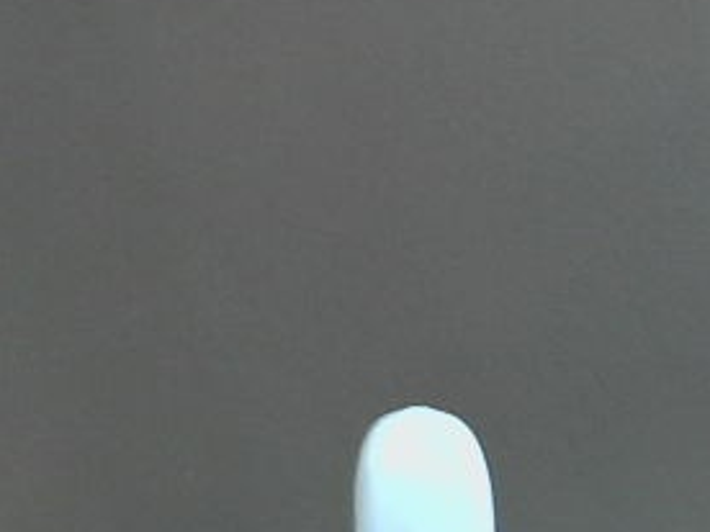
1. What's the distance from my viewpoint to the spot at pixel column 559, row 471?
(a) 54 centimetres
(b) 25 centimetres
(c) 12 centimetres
b
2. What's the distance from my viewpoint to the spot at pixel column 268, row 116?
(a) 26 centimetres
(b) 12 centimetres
a
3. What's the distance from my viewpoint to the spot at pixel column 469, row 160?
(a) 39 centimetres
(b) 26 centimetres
b
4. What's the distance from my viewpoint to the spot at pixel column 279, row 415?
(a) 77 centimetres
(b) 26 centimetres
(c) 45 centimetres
b
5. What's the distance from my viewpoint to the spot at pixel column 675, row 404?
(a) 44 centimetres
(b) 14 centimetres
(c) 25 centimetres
c
